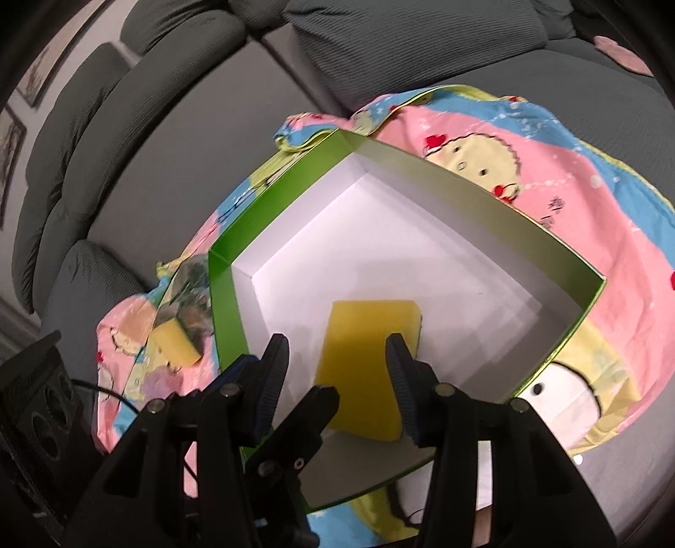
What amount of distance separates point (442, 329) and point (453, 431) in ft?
0.39

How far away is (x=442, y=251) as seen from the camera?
197mm

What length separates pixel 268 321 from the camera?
0.865 ft

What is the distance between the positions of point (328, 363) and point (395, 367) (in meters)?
0.08

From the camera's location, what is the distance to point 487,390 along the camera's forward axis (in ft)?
0.43

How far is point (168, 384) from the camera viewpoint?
0.935ft

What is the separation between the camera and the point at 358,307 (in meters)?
0.18

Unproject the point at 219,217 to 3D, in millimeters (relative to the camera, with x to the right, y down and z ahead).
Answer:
(-287, -138, 563)

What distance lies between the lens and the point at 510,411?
0.205 feet

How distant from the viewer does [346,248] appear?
0.26 meters

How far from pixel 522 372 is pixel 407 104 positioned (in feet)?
1.27

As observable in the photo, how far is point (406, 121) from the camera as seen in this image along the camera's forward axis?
32.9 centimetres

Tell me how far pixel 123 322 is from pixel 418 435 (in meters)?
0.70

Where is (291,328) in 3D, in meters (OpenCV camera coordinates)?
(-0.046, 0.051, 0.243)

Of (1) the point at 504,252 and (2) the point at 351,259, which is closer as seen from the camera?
(1) the point at 504,252

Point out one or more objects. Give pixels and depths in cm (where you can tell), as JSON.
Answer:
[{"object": "box", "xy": [506, 223], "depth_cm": 12.6}, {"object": "black cable", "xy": [114, 395]}]

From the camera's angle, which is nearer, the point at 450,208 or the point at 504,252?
the point at 504,252

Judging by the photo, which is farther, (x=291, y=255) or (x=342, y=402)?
(x=291, y=255)
